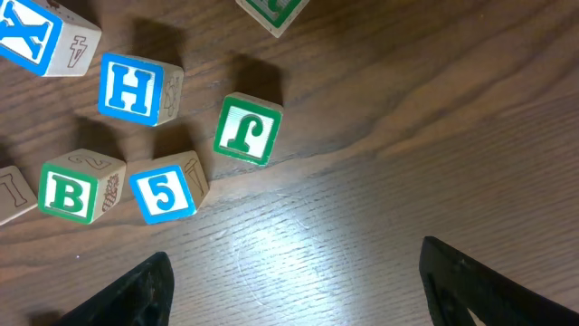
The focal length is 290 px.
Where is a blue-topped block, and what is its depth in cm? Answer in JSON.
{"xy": [141, 81], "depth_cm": 14.1}
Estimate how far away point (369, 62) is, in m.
0.169
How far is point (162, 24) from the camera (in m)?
0.162
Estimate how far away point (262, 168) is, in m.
0.187
